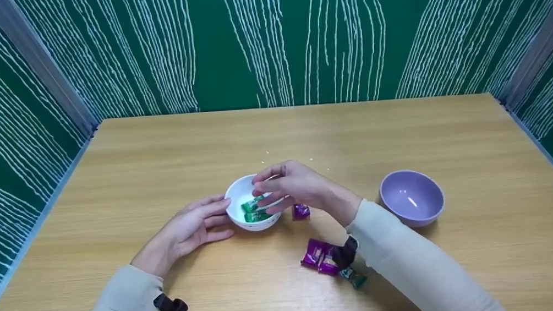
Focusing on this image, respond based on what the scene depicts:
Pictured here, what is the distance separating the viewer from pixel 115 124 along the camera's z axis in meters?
0.835

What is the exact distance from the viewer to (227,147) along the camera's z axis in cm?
73.1

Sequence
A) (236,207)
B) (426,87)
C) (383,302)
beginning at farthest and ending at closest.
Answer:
(426,87)
(236,207)
(383,302)

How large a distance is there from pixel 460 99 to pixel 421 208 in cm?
44.9

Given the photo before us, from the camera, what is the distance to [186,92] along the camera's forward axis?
80.2 cm

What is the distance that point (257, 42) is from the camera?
699 millimetres

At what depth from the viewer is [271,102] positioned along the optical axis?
2.705 feet

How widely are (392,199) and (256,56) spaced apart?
1.523 feet

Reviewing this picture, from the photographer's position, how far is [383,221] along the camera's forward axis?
1.310 feet

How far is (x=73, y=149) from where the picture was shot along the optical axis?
838 millimetres

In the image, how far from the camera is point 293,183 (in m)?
0.457

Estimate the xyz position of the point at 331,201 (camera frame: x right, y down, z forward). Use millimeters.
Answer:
(83, 69, 434)

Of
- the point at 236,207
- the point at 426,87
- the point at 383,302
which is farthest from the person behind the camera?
the point at 426,87

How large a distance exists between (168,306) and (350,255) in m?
0.291

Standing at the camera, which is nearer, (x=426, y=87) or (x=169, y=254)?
(x=169, y=254)

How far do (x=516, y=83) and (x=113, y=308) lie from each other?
3.396 ft

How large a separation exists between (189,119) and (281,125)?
0.855ft

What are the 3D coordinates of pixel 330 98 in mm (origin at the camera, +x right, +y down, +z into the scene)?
(153, -161, 816)

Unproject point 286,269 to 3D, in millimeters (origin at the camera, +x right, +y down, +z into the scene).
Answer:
(19, 200, 505)

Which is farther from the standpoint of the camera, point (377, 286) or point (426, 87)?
point (426, 87)

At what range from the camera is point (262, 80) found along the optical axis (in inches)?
30.49

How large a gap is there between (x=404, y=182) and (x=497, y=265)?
0.204 meters
